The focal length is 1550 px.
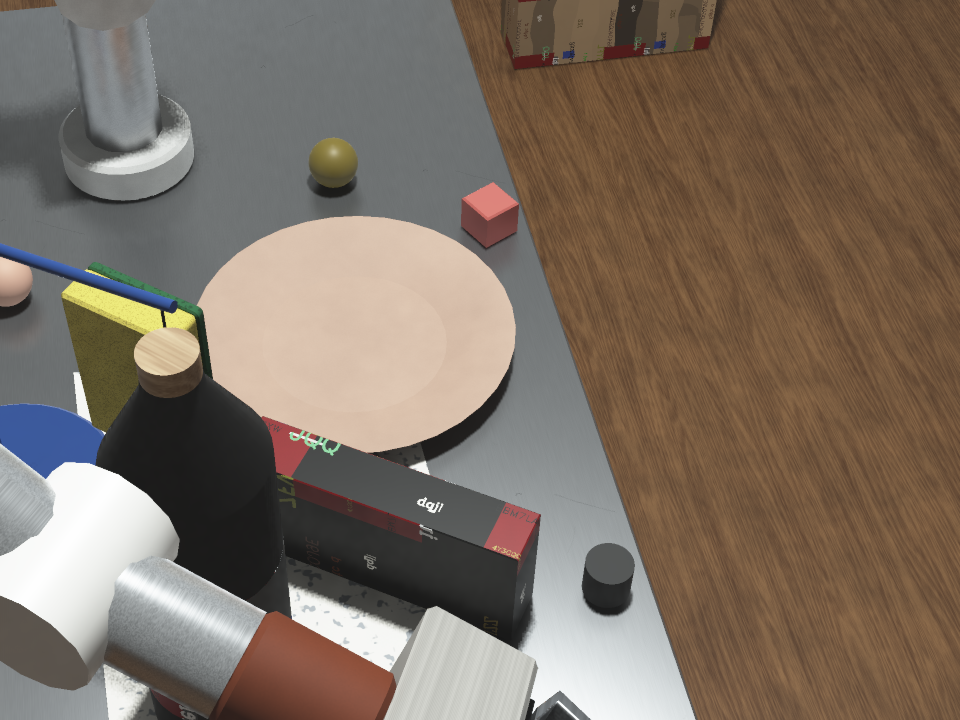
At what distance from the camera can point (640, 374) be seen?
205.2cm

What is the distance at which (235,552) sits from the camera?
2.547 ft

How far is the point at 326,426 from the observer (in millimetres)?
1076

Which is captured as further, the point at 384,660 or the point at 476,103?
the point at 476,103

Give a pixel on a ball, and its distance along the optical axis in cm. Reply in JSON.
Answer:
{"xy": [333, 162], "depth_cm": 122.8}

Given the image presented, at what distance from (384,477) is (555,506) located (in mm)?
152

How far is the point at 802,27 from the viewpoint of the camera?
2577 millimetres

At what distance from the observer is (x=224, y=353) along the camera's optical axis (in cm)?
111.5

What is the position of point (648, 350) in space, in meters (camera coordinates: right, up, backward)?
(0.226, 0.013, -2.082)

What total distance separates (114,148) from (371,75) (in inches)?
9.78

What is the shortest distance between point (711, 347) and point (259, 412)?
1.115 m

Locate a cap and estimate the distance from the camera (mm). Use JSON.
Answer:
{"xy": [608, 575], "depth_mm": 983}

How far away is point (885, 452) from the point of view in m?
1.978

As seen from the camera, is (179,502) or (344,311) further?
(344,311)

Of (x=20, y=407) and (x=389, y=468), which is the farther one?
(x=20, y=407)

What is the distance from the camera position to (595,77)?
8.102 feet

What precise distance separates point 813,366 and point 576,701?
3.938 ft

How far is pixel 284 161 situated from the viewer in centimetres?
127.7

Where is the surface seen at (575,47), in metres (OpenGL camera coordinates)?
(0.152, 0.496, -2.465)
